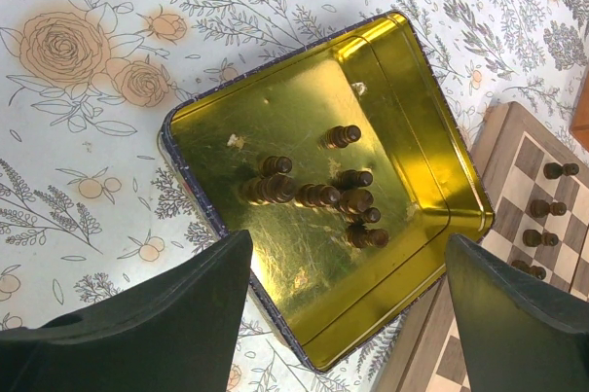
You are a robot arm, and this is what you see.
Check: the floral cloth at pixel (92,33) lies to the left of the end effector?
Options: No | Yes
Yes
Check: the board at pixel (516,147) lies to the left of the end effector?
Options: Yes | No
No
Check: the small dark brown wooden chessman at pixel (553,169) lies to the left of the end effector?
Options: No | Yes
No
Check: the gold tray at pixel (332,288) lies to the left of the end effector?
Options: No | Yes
Yes
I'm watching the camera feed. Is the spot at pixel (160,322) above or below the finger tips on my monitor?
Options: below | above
below
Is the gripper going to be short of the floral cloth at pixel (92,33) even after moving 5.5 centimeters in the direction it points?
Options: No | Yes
Yes
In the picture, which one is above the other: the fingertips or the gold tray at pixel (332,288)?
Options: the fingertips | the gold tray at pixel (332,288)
the fingertips
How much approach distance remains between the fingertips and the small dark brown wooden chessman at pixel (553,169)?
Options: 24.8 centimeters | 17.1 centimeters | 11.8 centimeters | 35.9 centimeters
17.1 centimeters
